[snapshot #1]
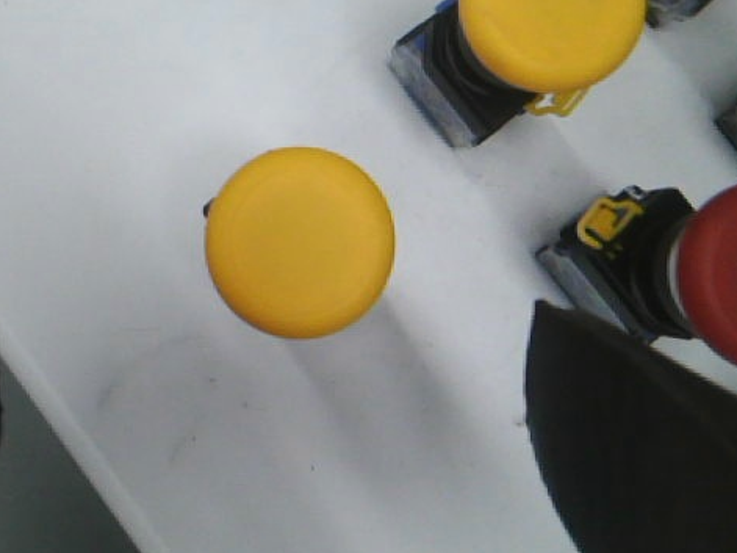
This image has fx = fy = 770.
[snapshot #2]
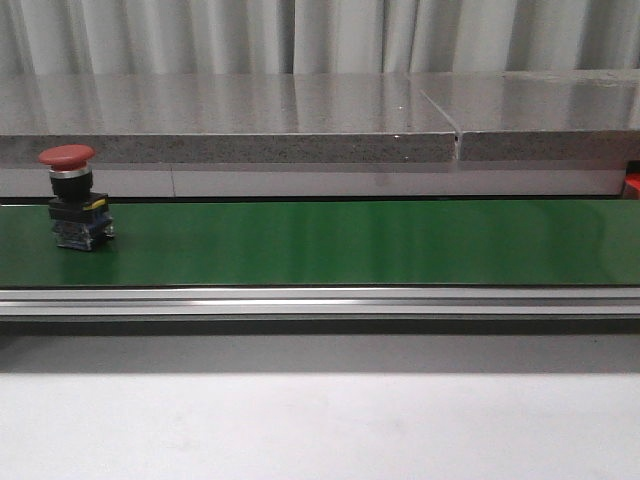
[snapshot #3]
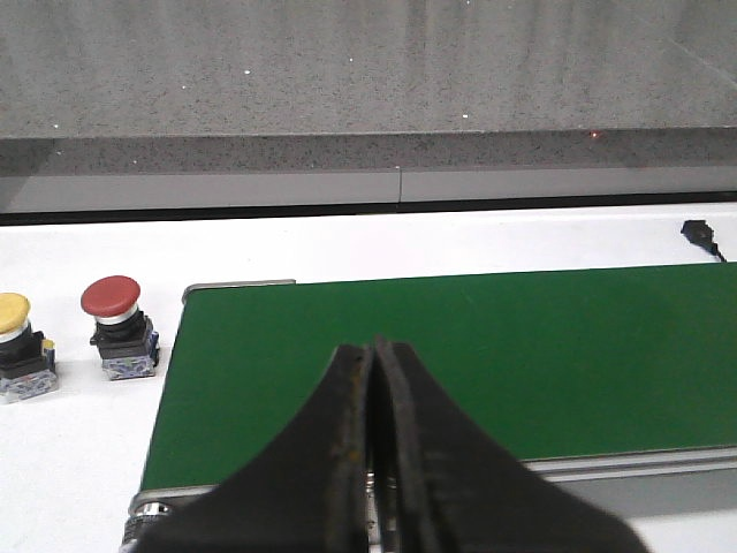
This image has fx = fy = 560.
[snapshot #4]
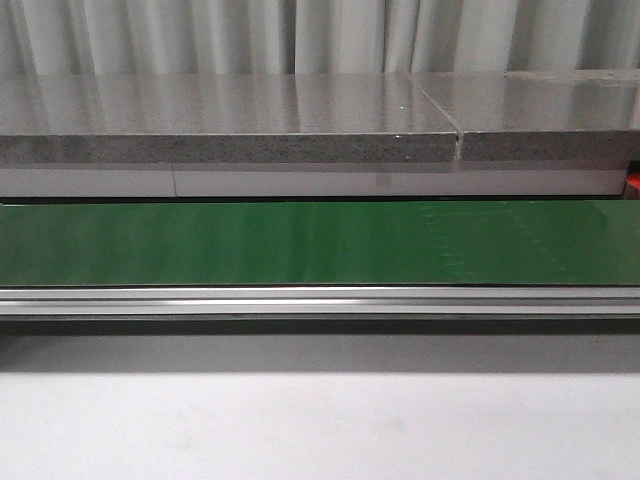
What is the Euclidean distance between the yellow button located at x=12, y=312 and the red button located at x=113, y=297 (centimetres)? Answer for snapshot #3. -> 6.3 cm.
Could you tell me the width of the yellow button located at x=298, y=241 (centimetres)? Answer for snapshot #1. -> 3.8 cm.
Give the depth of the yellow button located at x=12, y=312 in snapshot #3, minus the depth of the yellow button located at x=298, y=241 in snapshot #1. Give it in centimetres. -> 22.9 cm.
